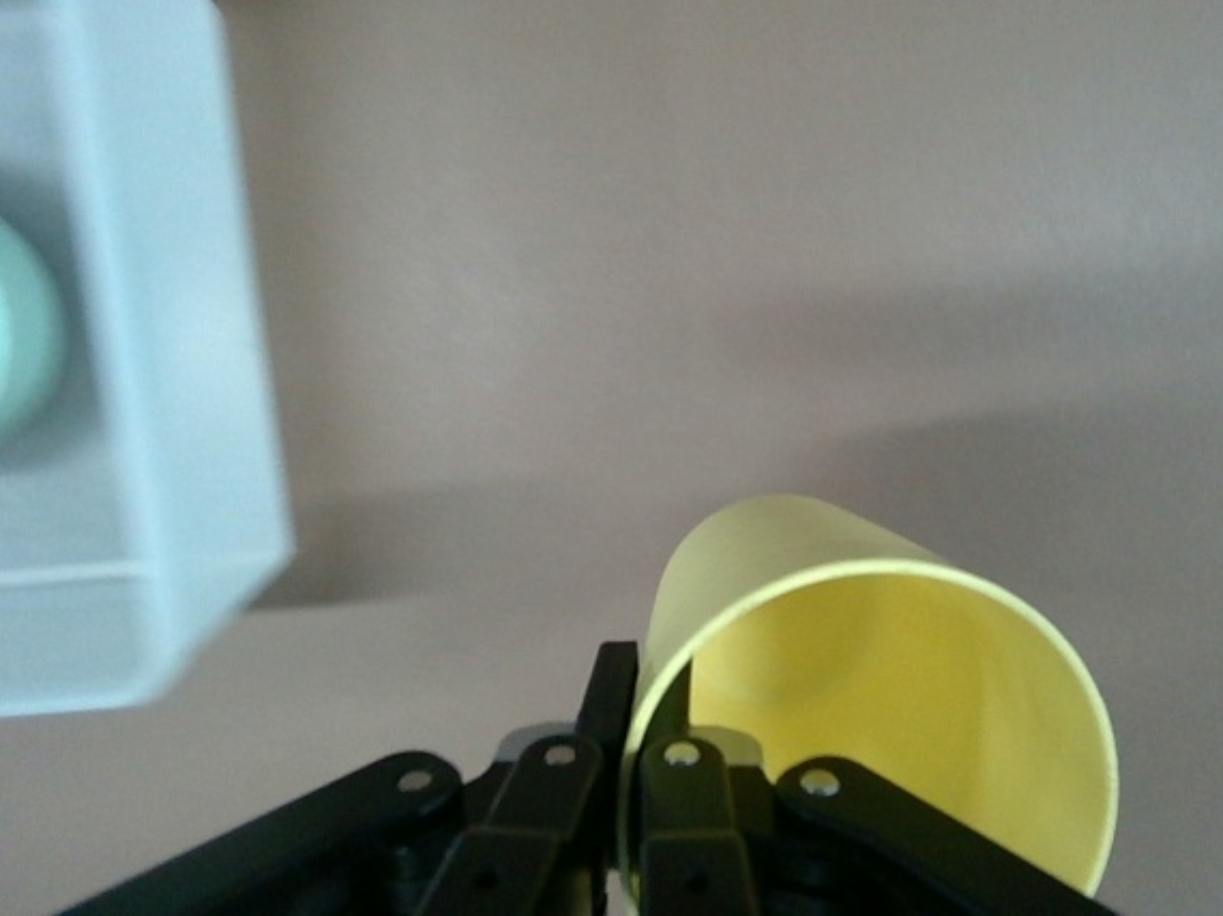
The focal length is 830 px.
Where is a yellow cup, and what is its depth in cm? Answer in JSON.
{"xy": [831, 638], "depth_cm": 22.1}
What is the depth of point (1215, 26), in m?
0.31
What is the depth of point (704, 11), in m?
0.31
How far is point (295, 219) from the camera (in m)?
0.31
